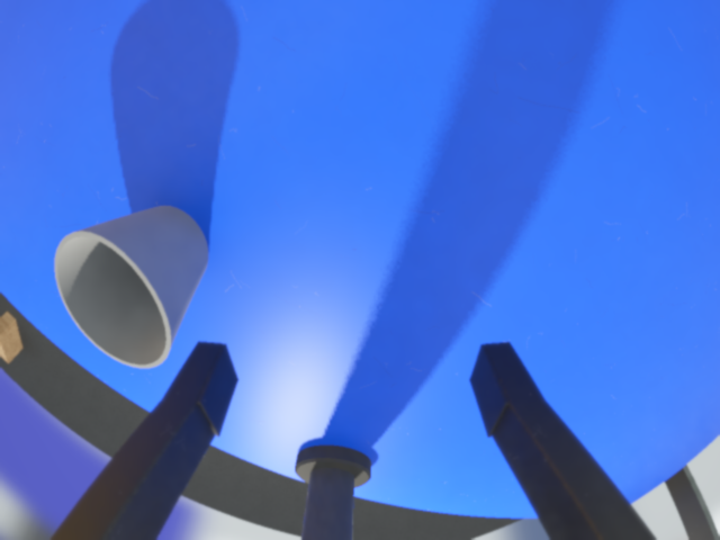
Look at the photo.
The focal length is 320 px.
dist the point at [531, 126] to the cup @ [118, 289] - 28.7 centimeters.
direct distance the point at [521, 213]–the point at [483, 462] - 32.5 centimeters.
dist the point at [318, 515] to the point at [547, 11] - 44.1 centimeters.
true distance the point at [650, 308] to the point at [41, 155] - 57.5 centimeters.
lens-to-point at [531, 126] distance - 15.6 centimeters.
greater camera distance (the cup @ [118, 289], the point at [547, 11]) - The cup @ [118, 289].
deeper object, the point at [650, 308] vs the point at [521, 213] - The point at [650, 308].
